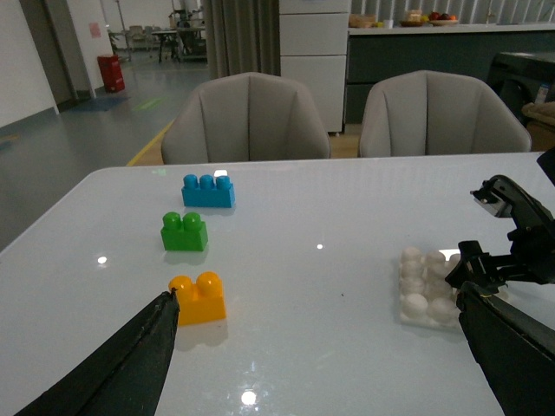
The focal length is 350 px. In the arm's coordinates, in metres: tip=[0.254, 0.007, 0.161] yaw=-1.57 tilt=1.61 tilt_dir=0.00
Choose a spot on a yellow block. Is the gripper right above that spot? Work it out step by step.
Yellow block: pixel (198, 297)
Going straight down, the gripper lands: below the image
Offset right in the image ~ -0.095 m
Offset up in the image ~ 0.233 m
Image right, in the arm's axes = (cos(yaw), sin(yaw)) = (cos(-1.57), sin(-1.57)) = (0.001, -1.000)
Image up, in the arm's axes = (-sin(yaw), cos(yaw)) = (1.000, 0.001)
Move = offset right * image right + offset up * image up = -0.095 * (0.001, -1.000) + 0.233 * (1.000, 0.001) = (0.233, 0.095) m
Target = tip + move = (0.254, 0.007) + (0.233, 0.095) = (0.487, 0.102) m
Length of the move = sqrt(0.233**2 + 0.095**2) = 0.252 m
Lined up (within 0.02 m)? 0.252 >= 0.02, so no
